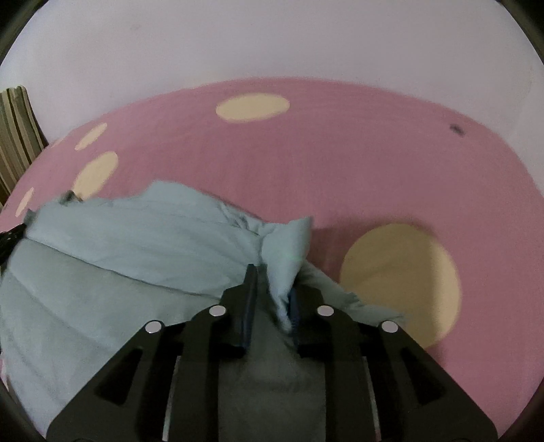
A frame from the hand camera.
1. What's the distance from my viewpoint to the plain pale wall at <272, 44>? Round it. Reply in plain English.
The camera sees the plain pale wall at <272, 44> at a depth of 0.29 meters.
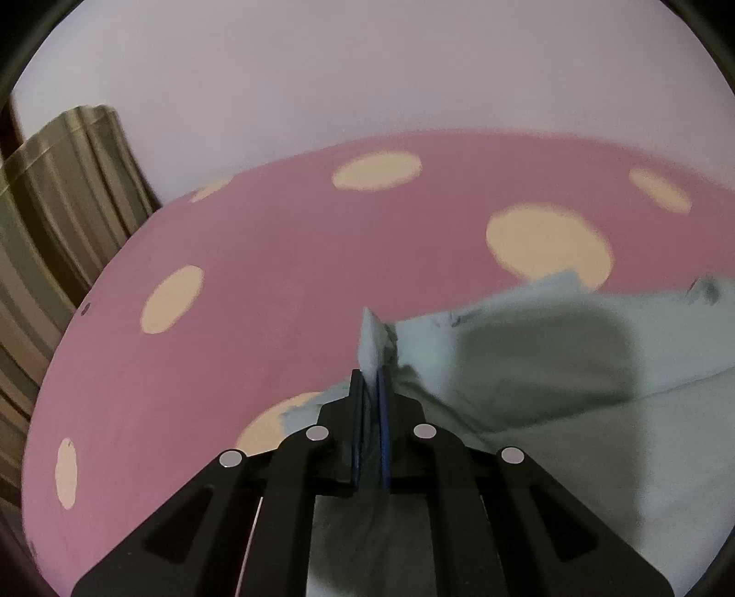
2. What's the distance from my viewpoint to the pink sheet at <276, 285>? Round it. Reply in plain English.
The camera sees the pink sheet at <276, 285> at a depth of 0.23 meters.
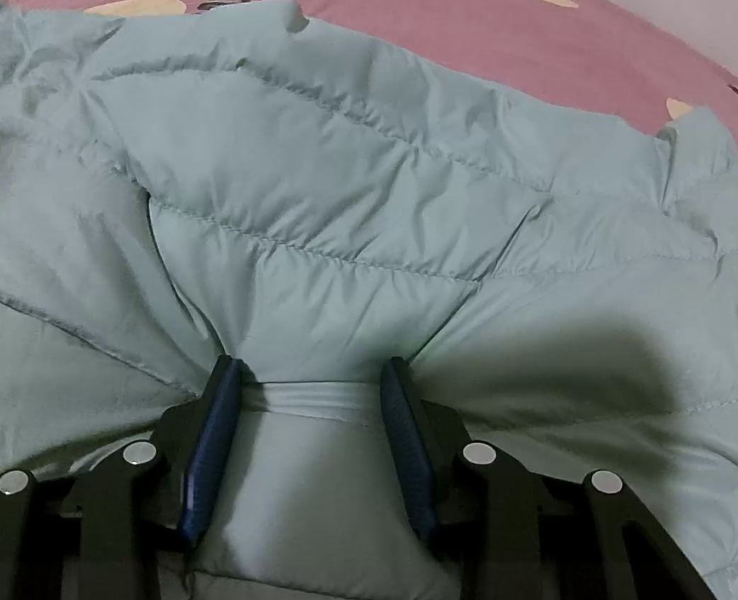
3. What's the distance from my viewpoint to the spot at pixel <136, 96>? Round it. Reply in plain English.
The camera sees the spot at pixel <136, 96> at a depth of 0.14 meters.
